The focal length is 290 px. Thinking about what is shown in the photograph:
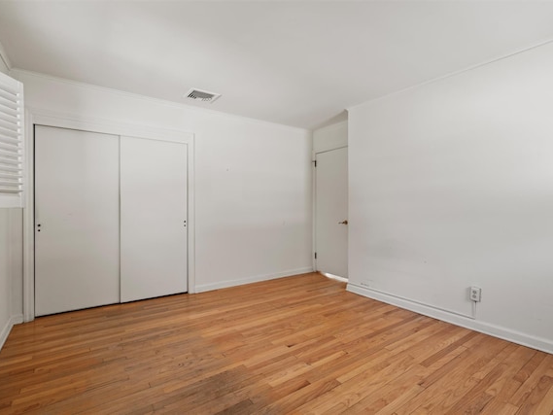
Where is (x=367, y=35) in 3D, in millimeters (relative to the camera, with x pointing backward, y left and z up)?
(-2255, -727, 1363)

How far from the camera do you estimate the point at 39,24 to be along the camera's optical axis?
7.30 feet

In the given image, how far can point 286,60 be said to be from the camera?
2672mm

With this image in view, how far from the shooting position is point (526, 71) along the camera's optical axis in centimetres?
239

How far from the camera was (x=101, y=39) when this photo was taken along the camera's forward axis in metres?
2.40

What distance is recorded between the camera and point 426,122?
3.10 m

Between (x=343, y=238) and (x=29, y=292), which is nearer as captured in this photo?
(x=29, y=292)

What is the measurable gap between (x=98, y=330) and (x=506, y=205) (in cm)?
391

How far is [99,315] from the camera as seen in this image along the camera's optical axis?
10.4 ft

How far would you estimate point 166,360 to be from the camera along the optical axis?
224 cm

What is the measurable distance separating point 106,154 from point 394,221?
3.48 m

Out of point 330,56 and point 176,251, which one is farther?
point 176,251

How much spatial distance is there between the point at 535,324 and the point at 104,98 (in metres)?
4.82

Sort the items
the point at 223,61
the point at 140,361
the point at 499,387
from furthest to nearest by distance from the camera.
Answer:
the point at 223,61 > the point at 140,361 > the point at 499,387

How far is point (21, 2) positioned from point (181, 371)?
2715mm

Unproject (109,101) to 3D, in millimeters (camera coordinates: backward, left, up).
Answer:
(-3434, 1931, 1229)

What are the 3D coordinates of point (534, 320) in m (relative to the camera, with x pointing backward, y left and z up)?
(-2.33, -2.16, -0.94)

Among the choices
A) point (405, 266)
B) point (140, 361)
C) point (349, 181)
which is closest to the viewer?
point (140, 361)

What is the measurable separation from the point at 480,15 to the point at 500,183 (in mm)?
1393

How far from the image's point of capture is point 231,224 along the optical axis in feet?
14.1

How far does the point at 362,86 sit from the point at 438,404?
9.76ft

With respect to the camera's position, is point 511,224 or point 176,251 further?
point 176,251

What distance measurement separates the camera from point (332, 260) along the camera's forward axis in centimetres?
475
